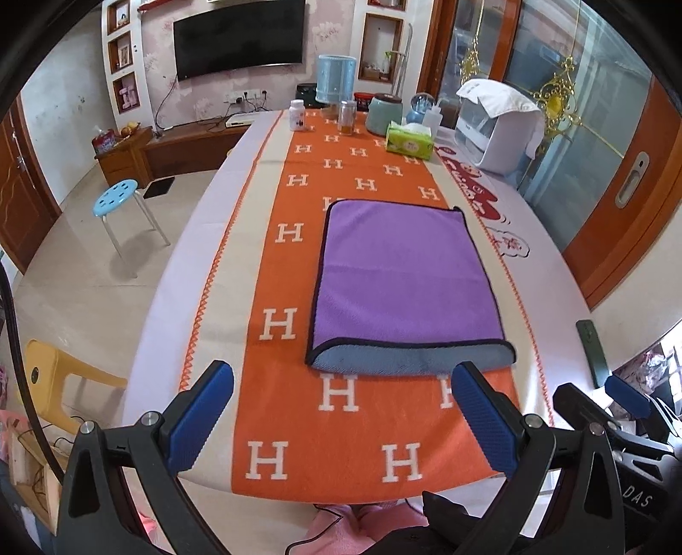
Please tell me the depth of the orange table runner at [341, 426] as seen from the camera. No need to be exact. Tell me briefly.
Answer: The orange table runner at [341, 426] sits about 266 mm away.
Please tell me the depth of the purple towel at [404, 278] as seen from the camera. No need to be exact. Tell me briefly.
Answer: The purple towel at [404, 278] sits about 394 mm away.
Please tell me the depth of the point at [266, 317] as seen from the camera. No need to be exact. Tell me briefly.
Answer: The point at [266, 317] sits about 336 mm away.
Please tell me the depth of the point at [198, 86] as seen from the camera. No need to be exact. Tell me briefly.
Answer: The point at [198, 86] sits about 1512 mm away.
